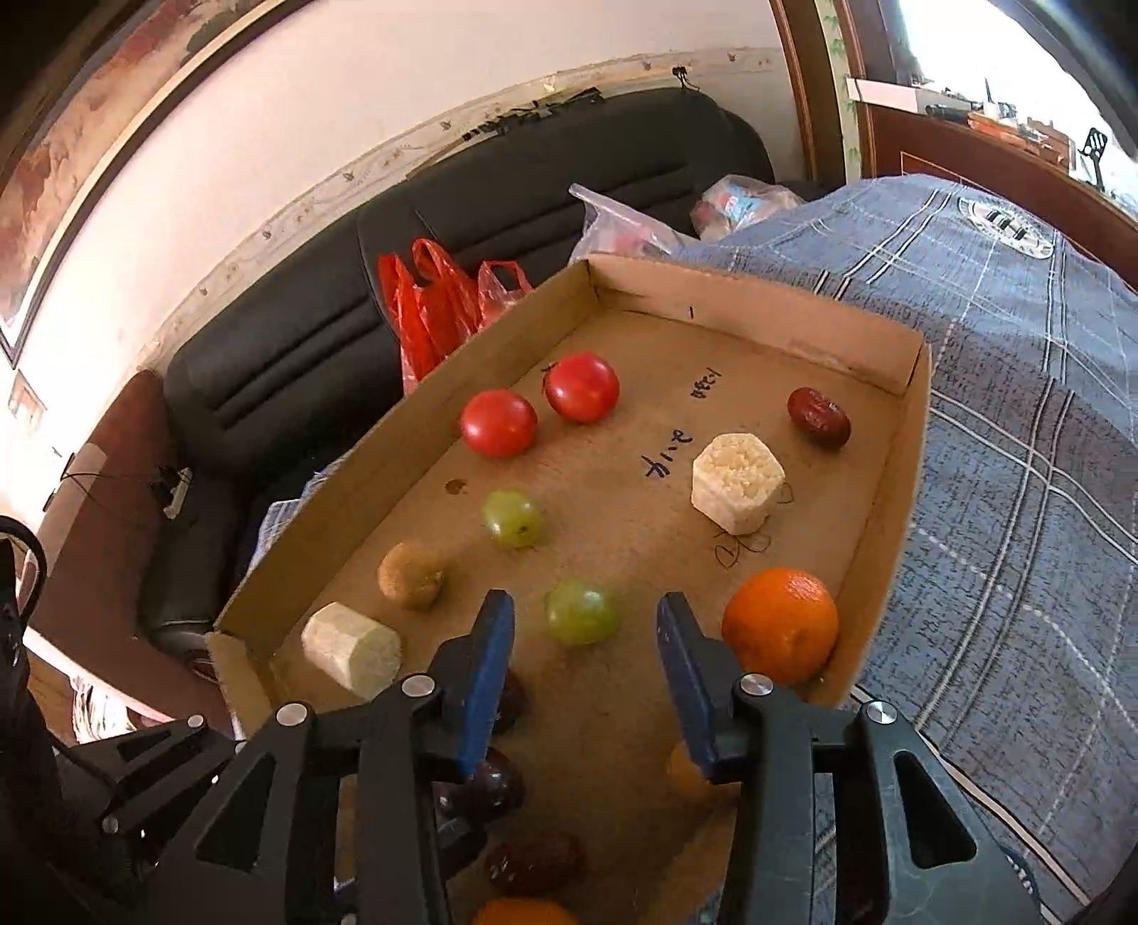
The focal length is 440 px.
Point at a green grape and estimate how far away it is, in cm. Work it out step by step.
Pixel: (582, 615)
Edge pixels: (547, 618), (613, 604)
Size in pixels = √((613 − 547)² + (618 − 604)²) = 67 px
Real size ≈ 2.2 cm
Depth = focal length × real size ÷ size in pixels = 440 × 2.2 ÷ 67 = 14.4 cm
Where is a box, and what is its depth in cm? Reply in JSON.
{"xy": [709, 354], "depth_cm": 21.7}
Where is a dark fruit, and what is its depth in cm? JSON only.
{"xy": [516, 701], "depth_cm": 13.1}
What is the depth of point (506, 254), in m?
0.886
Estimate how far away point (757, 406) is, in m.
0.189
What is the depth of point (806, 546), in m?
0.146
